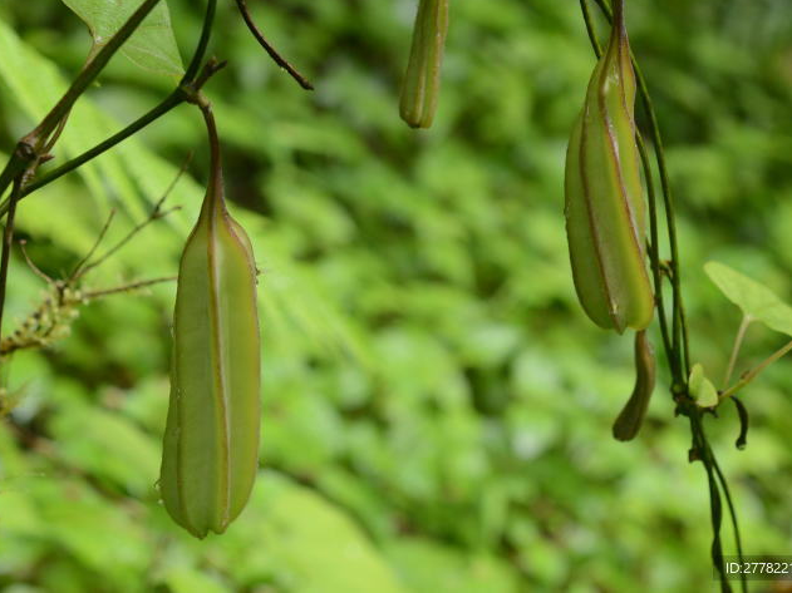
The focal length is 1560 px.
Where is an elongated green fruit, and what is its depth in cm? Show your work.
Position in the image: (214, 370)
Edges: (202, 535), (210, 112)
Apparent size = sqrt((210 - 202)^2 + (535 - 112)^2) = 423 px
Physical size: about 9.1 cm
Depth = focal length * physical size / apparent size = 1560 * 9.1 / 423 = 33.6 cm
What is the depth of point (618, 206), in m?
0.347
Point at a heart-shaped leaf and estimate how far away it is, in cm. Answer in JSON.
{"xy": [114, 8], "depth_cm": 38.0}
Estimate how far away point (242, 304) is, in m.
0.334
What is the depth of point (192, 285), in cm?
33.2
